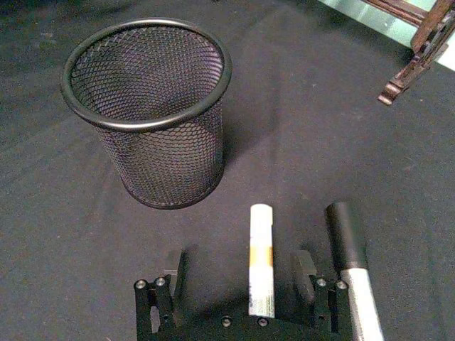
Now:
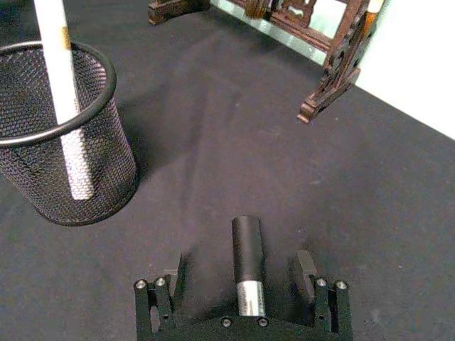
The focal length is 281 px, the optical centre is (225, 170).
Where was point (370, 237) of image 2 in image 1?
out of view
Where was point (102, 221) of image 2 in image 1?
[192, 205]
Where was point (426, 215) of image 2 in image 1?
out of view
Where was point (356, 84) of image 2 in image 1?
[439, 61]
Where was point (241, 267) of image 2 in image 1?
[345, 254]
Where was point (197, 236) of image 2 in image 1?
[291, 221]
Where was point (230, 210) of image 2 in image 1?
[321, 196]
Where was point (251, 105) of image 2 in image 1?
[328, 85]
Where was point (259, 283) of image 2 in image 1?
[368, 272]
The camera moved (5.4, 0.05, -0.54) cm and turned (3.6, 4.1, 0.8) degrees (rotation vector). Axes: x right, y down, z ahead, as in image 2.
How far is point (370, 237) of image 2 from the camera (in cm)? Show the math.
Same point in image 1: out of view, so can't triangulate
Depth ≈ 21.5 cm
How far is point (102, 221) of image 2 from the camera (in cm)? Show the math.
Same point in image 1: (192, 205)
Lens distortion: small
Corrected for the turn = (192, 205) rotated by (-3.6, -4.1, -0.8) degrees = (172, 224)
Disparity in x = 172 - 102 = 70 px
Pixels from centre = 172 - 225 = -53 px
Depth = (focal length · move right - pixels from centre · move ahead) / disparity = (281 · 5.4 - (-53) · (-0.54)) / 70 = (1517.4 - 28.62) / 70 = 1488.78 / 70 = 21.3 cm
